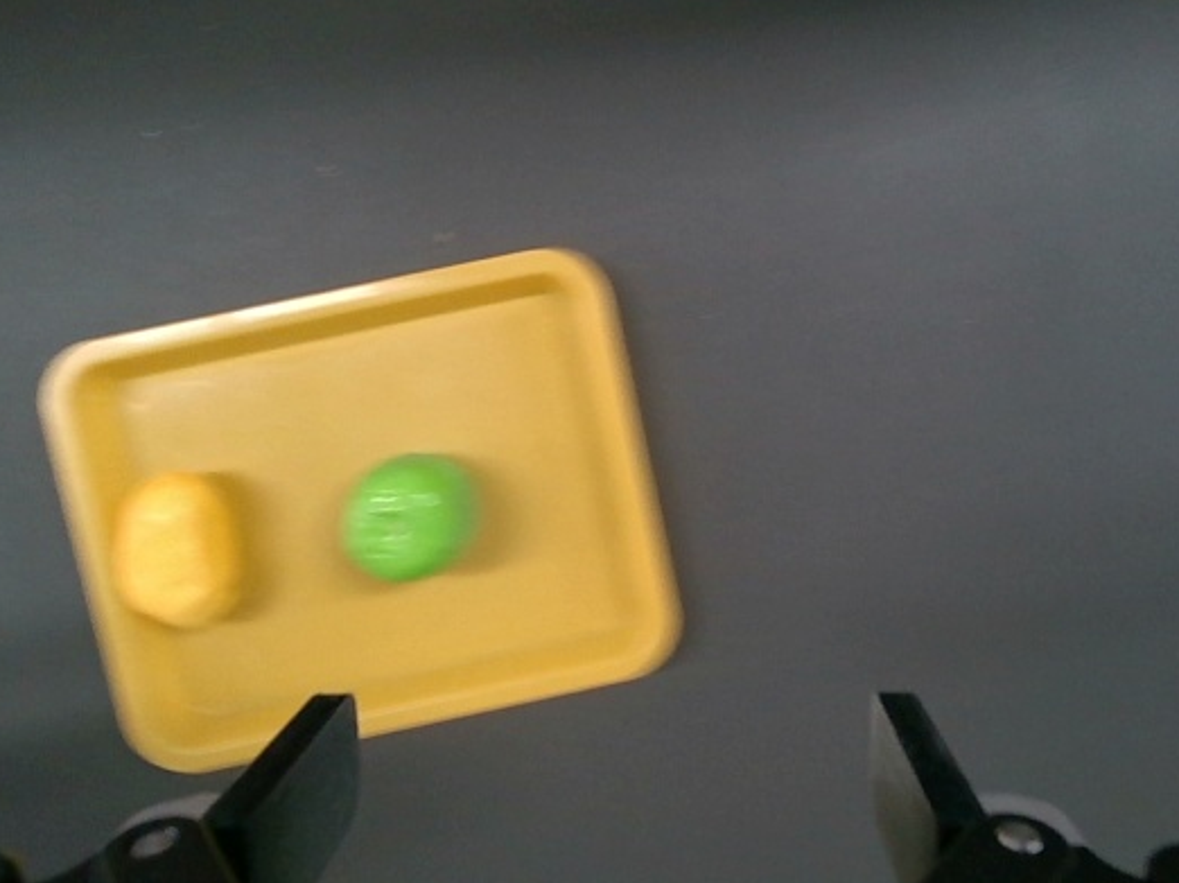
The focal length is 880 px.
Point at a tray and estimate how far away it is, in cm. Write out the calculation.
Position in the image: (538, 391)
Edge pixels: (314, 296), (408, 727)
Span in pixels = √((408 - 314)² + (727 - 296)²) = 441 px
Physical span ≈ 26.3 cm
Depth = focal length · physical span / span in pixels = 880 · 26.3 / 441 = 52.5 cm
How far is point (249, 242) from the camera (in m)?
0.522
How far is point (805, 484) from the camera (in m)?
0.554
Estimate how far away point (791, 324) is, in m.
0.547
